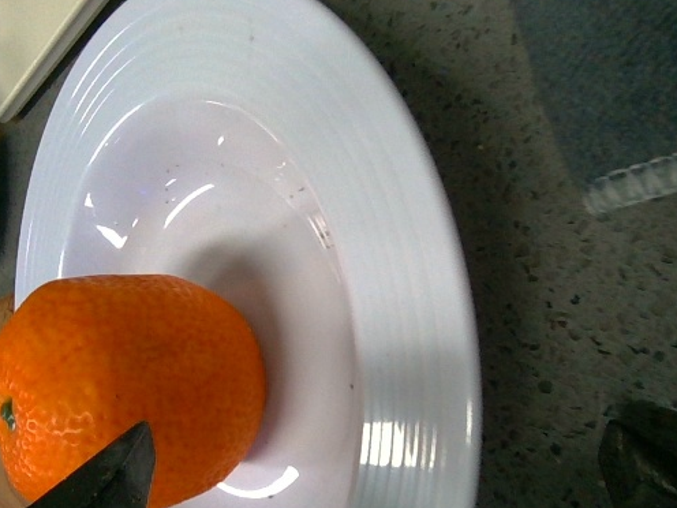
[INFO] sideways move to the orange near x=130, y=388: Left: 5.2 cm.
